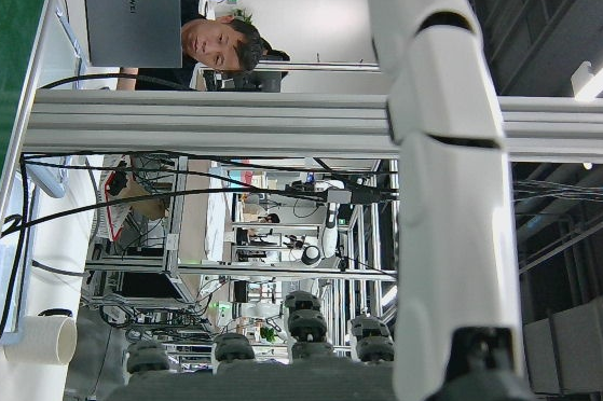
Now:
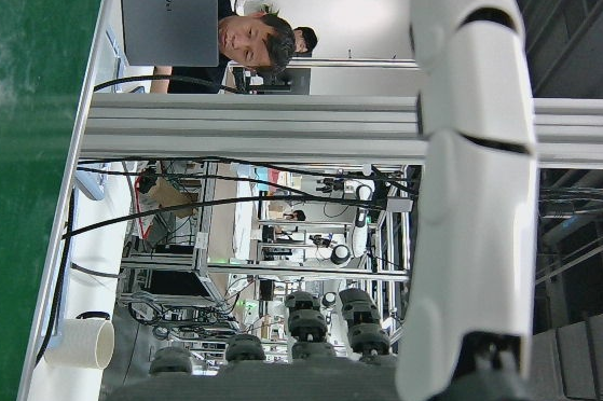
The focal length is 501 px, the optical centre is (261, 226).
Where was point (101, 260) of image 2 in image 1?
[65, 259]
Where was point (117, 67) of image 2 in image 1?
[78, 67]
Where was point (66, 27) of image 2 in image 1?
[7, 24]
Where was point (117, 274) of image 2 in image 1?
[82, 273]
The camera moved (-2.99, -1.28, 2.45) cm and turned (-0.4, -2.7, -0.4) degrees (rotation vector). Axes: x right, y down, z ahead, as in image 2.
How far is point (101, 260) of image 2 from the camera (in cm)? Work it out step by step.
Match in image 1: (65, 259)
Lens distortion: small
Corrected for the turn = (65, 259) rotated by (0.4, 2.7, 0.4) degrees = (92, 254)
Disparity in x = 92 − 101 = -9 px, too small to triangulate
Estimated depth ≈ 108.5 cm
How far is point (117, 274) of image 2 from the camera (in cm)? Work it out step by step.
Match in image 1: (82, 273)
Lens distortion: small
Corrected for the turn = (82, 273) rotated by (0.4, 2.7, 0.4) degrees = (108, 268)
Disparity in x = 108 − 117 = -9 px, too small to triangulate
Estimated depth ≈ 112.4 cm
